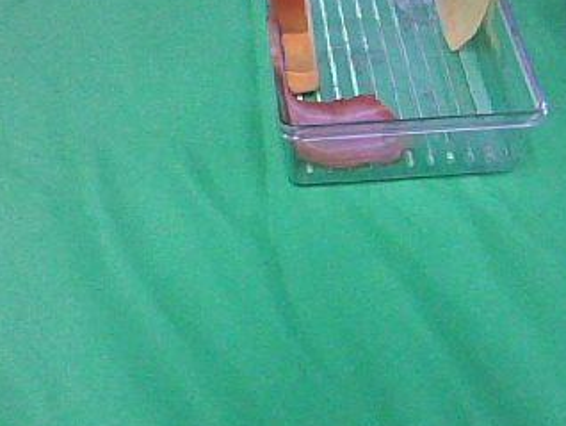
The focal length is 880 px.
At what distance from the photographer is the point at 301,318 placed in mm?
411

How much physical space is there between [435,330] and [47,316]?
18.0cm

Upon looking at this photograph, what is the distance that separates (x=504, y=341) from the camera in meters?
0.404

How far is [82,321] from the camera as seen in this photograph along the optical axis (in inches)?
16.15

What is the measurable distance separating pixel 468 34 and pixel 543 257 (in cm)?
14.9

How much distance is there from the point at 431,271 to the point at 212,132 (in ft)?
0.471

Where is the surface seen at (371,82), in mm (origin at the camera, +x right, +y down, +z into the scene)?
(51, -75, 505)

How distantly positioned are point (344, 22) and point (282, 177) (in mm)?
131

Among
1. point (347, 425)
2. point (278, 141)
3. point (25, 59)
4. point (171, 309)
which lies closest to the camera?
point (347, 425)

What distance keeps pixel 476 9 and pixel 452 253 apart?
15.6cm

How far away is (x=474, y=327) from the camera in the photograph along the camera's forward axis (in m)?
0.408

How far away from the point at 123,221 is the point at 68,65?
0.123 meters

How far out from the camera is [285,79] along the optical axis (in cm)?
45.8

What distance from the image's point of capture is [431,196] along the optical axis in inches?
17.91

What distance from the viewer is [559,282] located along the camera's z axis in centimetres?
42.4

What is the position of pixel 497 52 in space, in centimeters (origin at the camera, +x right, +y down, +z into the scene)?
(11.9, -8.9, 48.2)

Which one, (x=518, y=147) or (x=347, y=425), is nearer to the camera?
(x=347, y=425)

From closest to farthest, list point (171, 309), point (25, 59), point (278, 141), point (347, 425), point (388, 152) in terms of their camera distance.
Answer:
1. point (347, 425)
2. point (171, 309)
3. point (388, 152)
4. point (278, 141)
5. point (25, 59)

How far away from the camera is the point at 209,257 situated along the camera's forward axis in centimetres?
43.1

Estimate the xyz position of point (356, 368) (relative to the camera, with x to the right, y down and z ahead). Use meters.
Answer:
(0.033, 0.069, 0.396)

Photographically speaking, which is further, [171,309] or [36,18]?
[36,18]

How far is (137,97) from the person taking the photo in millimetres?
498

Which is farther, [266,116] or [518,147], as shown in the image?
[266,116]
